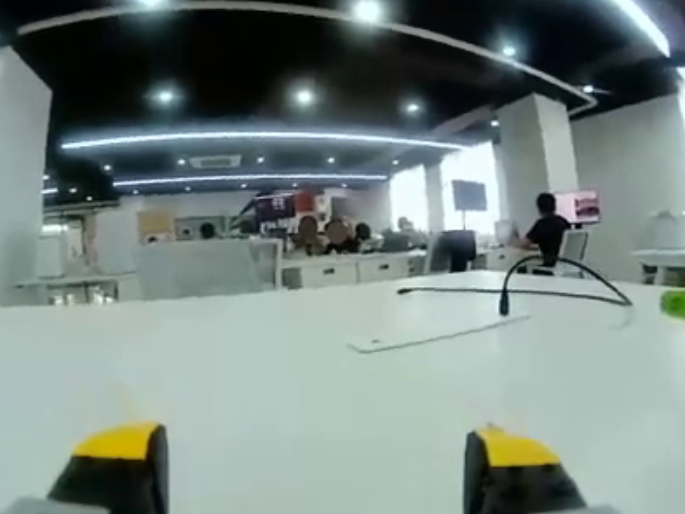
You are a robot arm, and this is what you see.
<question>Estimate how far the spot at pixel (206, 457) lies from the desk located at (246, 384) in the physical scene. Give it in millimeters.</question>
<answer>~135 mm</answer>
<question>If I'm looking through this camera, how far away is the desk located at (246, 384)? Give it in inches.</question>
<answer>~13.2 in</answer>
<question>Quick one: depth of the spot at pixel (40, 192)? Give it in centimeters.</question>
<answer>~240.9 cm</answer>
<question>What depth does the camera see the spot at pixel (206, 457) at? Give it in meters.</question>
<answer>~0.199 m</answer>
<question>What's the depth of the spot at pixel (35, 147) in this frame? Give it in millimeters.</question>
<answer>~2228 mm</answer>
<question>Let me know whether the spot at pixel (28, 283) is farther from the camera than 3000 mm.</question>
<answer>No</answer>
